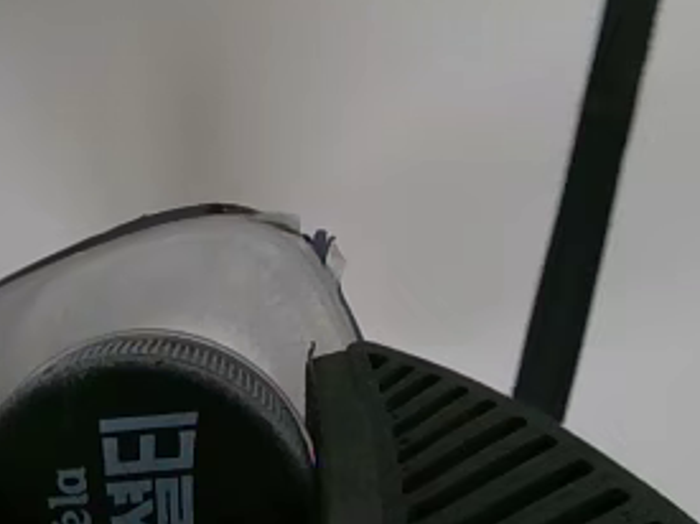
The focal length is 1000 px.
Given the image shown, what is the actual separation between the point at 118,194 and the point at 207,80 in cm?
5.0

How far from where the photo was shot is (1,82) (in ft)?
1.114

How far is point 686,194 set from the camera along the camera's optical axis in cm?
35.8

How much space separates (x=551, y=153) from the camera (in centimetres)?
35.5

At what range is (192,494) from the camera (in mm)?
97

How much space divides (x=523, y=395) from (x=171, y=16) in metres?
0.178

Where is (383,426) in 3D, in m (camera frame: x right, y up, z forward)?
(0.003, -0.016, 0.098)

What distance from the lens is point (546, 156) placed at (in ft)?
1.163

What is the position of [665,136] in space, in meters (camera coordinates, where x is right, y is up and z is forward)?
(0.106, 0.043, 0.359)

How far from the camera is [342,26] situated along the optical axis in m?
0.352

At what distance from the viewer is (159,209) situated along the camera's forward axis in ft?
1.119

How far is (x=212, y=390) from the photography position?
95 millimetres

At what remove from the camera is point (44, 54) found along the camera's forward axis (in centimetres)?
34.2

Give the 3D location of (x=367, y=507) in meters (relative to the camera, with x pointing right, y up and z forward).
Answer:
(0.001, -0.021, 0.086)

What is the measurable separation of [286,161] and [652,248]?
12.8 centimetres

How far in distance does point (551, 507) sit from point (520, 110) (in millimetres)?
281

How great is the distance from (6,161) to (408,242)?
142 mm
